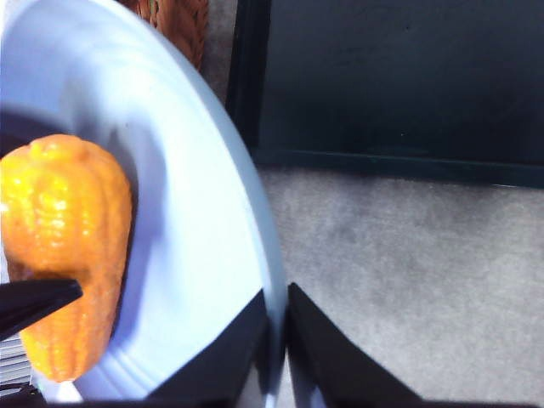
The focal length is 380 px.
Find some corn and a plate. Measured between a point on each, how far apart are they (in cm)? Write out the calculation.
Corn: at (69, 256), depth ≈ 14.2 cm
Plate: at (213, 213), depth ≈ 13.2 cm
Gap in the image plane ≈ 5.7 cm
Depth gap = 14.2 − 13.2 = 1.0 cm
Distance = √(gap in the image plane² + depth gap²) = √(5.7² + 1.0²) = 5.8 cm
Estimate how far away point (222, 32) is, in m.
0.312
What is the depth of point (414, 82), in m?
0.208
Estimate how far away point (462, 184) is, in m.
0.193
